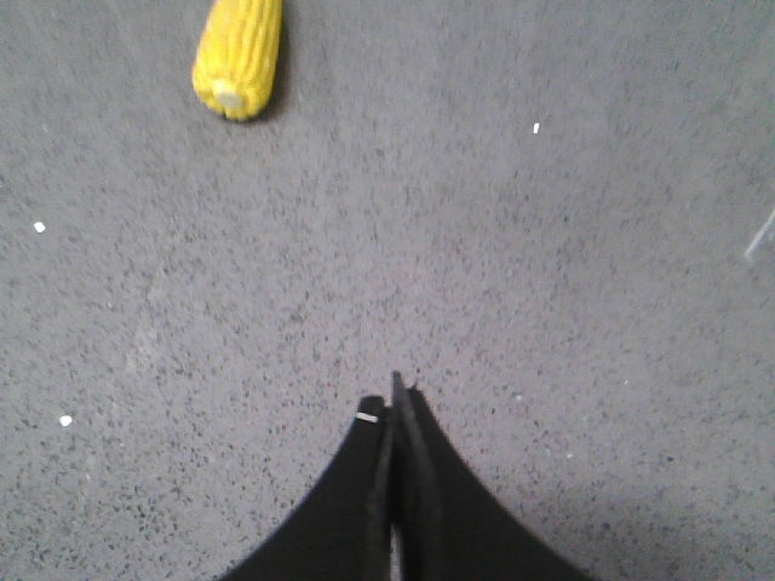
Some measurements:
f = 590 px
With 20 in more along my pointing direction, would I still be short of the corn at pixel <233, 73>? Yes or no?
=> No
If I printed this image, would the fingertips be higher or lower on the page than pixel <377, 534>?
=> The fingertips are higher in the image.
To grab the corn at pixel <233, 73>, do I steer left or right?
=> Going by the photo, left.
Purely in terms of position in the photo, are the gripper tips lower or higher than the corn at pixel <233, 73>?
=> The gripper tips are lower in the photo.
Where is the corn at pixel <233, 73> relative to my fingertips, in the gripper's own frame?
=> Move the gripper 4.0 in to the left, 2.3 in up and 12.1 in forward.
